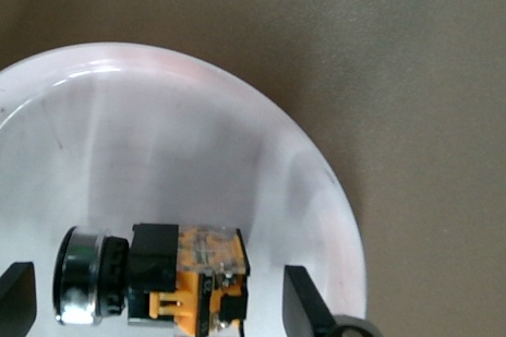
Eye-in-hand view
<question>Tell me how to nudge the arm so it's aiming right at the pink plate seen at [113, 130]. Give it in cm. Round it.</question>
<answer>left by 2 centimeters, up by 6 centimeters</answer>
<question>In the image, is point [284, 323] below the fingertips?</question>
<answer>yes</answer>
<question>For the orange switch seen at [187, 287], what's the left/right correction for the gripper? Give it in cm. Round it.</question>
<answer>right by 1 centimeter</answer>
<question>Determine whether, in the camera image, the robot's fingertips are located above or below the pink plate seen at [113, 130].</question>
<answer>below</answer>
